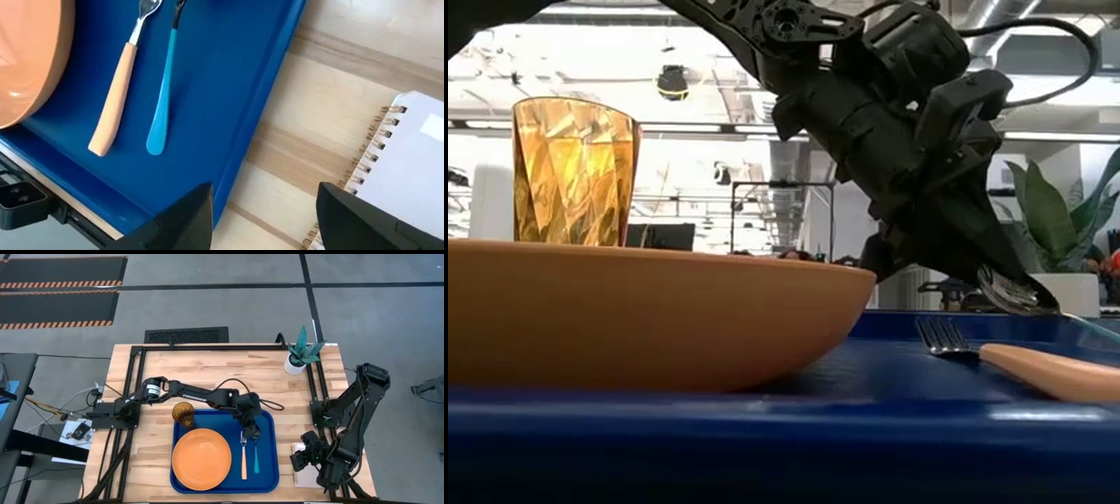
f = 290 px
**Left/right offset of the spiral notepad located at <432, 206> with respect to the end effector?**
11.6 centimetres right

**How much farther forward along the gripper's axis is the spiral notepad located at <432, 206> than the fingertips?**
6.7 centimetres

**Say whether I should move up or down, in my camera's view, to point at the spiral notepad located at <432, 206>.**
down

